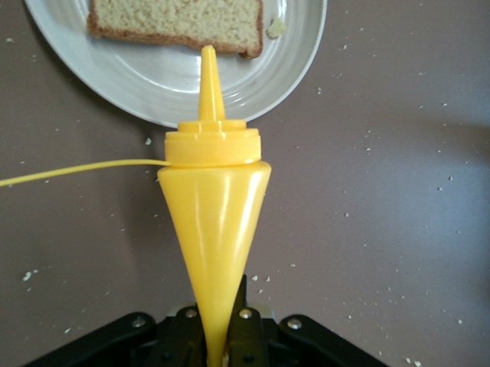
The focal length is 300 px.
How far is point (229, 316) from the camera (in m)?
0.113
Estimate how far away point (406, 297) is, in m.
0.333
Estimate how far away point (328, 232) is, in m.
0.285
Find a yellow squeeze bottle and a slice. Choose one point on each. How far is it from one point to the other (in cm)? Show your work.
Yellow squeeze bottle: at (213, 183), depth: about 10.3 cm
Slice: at (228, 24), depth: about 20.4 cm
Difference across the image: about 11.1 cm
Depth difference = 20.4 - 10.3 = 10.1 cm
Distance = sqrt(difference across the image^2 + depth difference^2) = sqrt(11.1^2 + 10.1^2) = 15.0 cm
